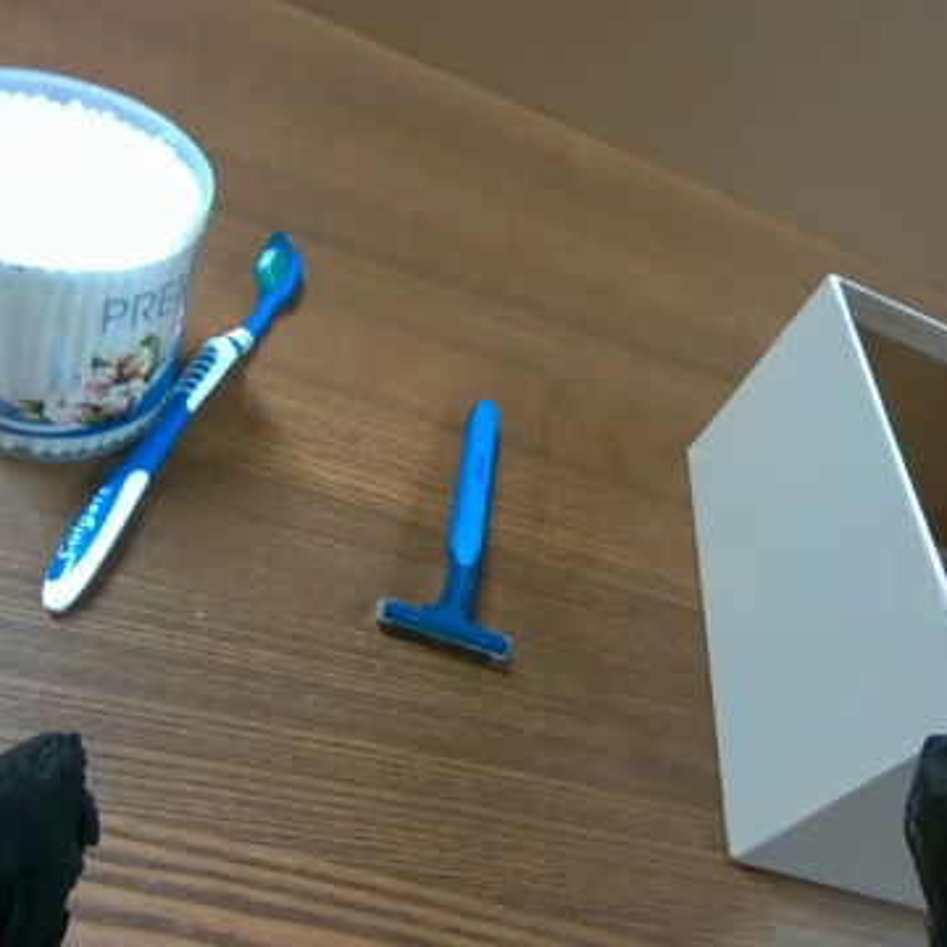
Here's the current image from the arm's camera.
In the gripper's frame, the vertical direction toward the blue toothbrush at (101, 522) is down.
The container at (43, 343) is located 18.7 cm from the end effector's fingertips.
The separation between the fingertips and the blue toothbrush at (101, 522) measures 18.6 cm.
